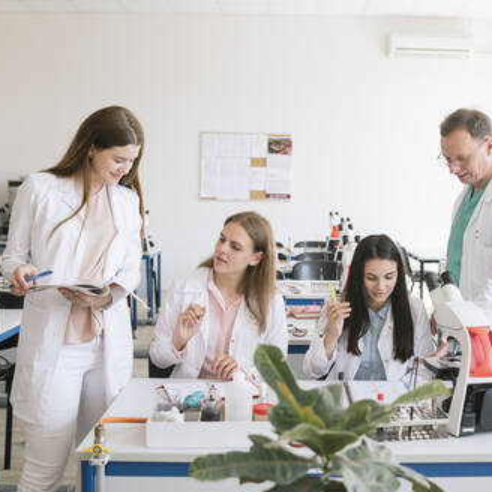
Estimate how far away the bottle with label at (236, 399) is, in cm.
154.7
